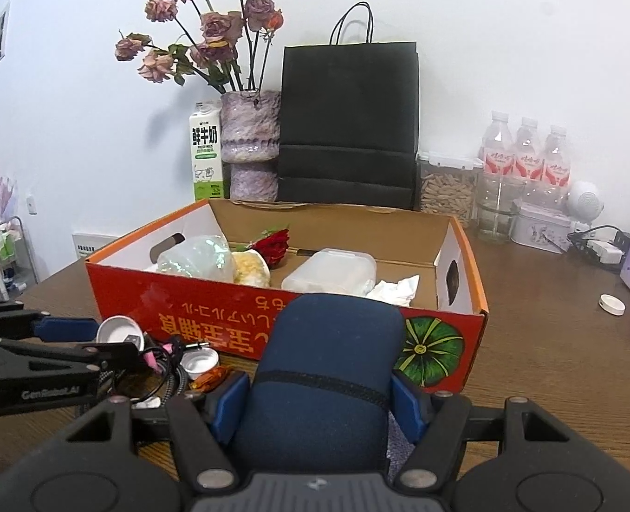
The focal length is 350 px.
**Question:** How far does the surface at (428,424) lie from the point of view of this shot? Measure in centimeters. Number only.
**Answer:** 8.2

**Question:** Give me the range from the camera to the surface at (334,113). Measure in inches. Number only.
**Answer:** 22.9

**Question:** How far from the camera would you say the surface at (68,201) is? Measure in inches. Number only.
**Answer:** 43.0

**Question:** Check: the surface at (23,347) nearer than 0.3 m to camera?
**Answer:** Yes

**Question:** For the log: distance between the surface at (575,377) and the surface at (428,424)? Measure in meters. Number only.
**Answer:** 0.242

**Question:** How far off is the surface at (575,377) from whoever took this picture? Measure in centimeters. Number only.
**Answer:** 21.9

